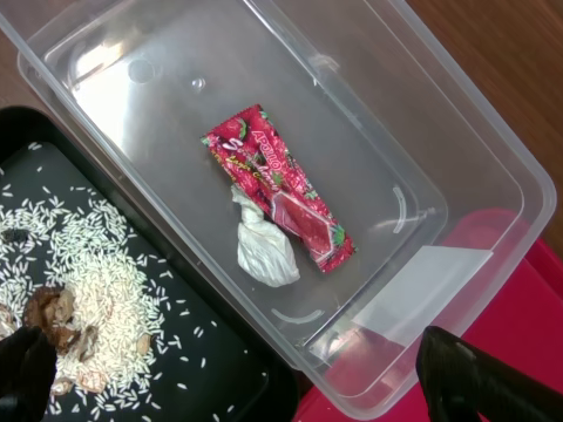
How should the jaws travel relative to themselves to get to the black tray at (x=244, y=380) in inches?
Right by 0.2 inches, down by 6.3 inches, forward by 4.9 inches
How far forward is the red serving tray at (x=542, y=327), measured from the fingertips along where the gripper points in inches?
~7.0 inches
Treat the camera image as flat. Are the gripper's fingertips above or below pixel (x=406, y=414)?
Above
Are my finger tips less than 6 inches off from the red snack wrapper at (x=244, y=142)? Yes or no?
No
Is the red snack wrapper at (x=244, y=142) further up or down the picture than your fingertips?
Up
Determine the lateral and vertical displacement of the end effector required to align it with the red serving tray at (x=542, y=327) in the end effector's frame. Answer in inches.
Right by 10.4 inches, down by 6.3 inches
